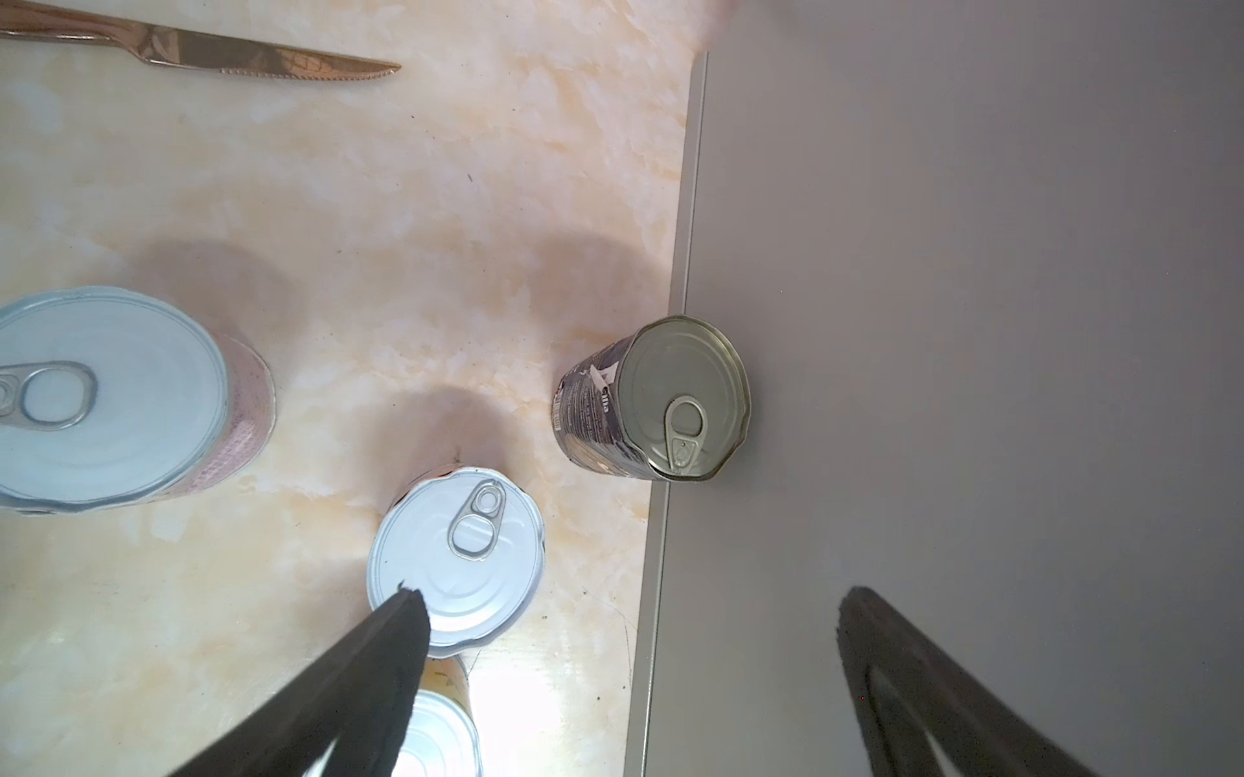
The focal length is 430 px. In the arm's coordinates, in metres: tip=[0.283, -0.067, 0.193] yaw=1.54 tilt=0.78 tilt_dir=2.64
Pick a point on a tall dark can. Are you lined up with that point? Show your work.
Tall dark can: at (654, 403)
Going straight down, the gripper lands at: (516, 538)
Gap right in the image ≈ 0.050 m
Gap up in the image ≈ 0.058 m
Image right, in the arm's axes = (cos(yaw), sin(yaw)) = (cos(1.54), sin(1.54)) = (0.031, 1.000)
Image up, in the arm's axes = (-sin(yaw), cos(yaw)) = (-1.000, 0.031)
Move = gap right × image right + gap up × image up = 0.050 × (0.031, 1.000) + 0.058 × (-1.000, 0.031) = (-0.056, 0.052) m
Goal = tip + move = (0.283, -0.067) + (-0.056, 0.052) = (0.227, -0.015) m
Length of the move = √((-0.056)² + 0.052²) = 0.076 m
Lined up (within 0.02 m)? 0.076 ≥ 0.02, so no
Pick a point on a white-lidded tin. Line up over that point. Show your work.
White-lidded tin: at (473, 568)
Going straight down, the gripper lands at: (516, 538)
Gap right in the image ≈ -0.019 m
Gap up in the image ≈ -0.011 m
Image right, in the arm's axes = (cos(yaw), sin(yaw)) = (cos(1.54), sin(1.54)) = (0.031, 1.000)
Image up, in the arm's axes = (-sin(yaw), cos(yaw)) = (-1.000, 0.031)
Move = gap right × image right + gap up × image up = -0.019 × (0.031, 1.000) + (-0.011) × (-1.000, 0.031) = (0.010, -0.019) m
Goal = tip + move = (0.283, -0.067) + (0.010, -0.019) = (0.293, -0.086) m
Length of the move = √(0.010² + (-0.019)²) = 0.021 m
Lined up to begin with (within 0.02 m)? 0.021 ≥ 0.02, so no
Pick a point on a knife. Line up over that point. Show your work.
Knife: at (175, 46)
Going straight down, the gripper lands at: (516, 538)
Gap right in the image ≈ -0.176 m
Gap up in the image ≈ 0.228 m
Image right, in the arm's axes = (cos(yaw), sin(yaw)) = (cos(1.54), sin(1.54)) = (0.031, 1.000)
Image up, in the arm's axes = (-sin(yaw), cos(yaw)) = (-1.000, 0.031)
Move = gap right × image right + gap up × image up = -0.176 × (0.031, 1.000) + 0.228 × (-1.000, 0.031) = (-0.233, -0.169) m
Goal = tip + move = (0.283, -0.067) + (-0.233, -0.169) = (0.050, -0.236) m
Length of the move = √((-0.233)² + (-0.169)²) = 0.288 m
Lined up to begin with (within 0.02 m)? 0.288 ≥ 0.02, so no
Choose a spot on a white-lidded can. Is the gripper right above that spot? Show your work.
White-lidded can: at (136, 400)
Going straight down, the gripper lands at: (516, 538)
Gap right in the image ≈ -0.139 m
Gap up in the image ≈ 0.053 m
Image right, in the arm's axes = (cos(yaw), sin(yaw)) = (cos(1.54), sin(1.54)) = (0.031, 1.000)
Image up, in the arm's axes = (-sin(yaw), cos(yaw)) = (-1.000, 0.031)
Move = gap right × image right + gap up × image up = -0.139 × (0.031, 1.000) + 0.053 × (-1.000, 0.031) = (-0.057, -0.137) m
Goal = tip + move = (0.283, -0.067) + (-0.057, -0.137) = (0.226, -0.204) m
Length of the move = √((-0.057)² + (-0.137)²) = 0.148 m
Lined up (within 0.02 m)? 0.148 ≥ 0.02, so no
